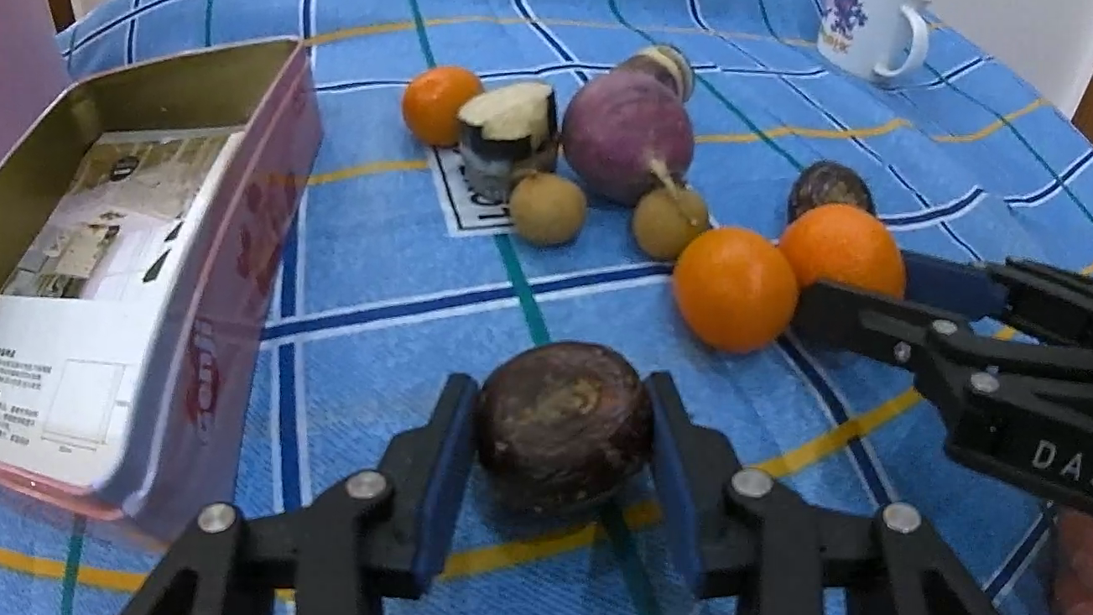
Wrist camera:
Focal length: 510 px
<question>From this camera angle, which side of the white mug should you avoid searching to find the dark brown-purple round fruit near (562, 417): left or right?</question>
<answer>right</answer>
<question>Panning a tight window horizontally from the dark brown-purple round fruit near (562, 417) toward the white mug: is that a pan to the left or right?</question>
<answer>right</answer>
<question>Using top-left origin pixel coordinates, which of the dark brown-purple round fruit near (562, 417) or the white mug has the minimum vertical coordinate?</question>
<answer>the white mug</answer>
